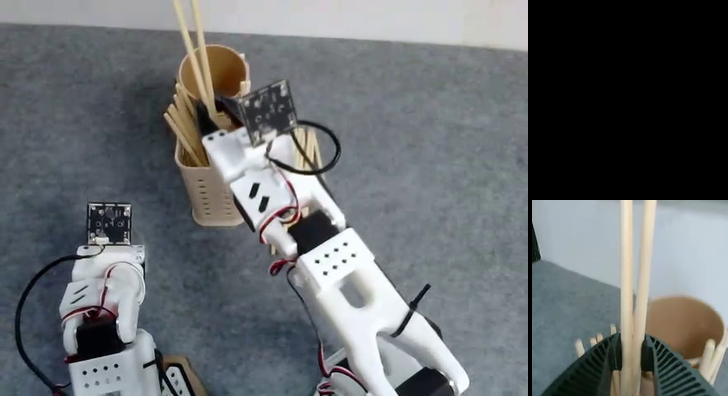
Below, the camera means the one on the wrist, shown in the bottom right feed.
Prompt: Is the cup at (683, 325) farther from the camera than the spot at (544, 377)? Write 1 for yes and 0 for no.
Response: 0

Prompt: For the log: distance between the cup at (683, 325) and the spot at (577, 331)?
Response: roughly 25.5 centimeters

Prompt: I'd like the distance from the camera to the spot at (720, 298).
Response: roughly 40.3 centimeters

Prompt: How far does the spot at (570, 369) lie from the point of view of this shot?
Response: roughly 9.4 centimeters

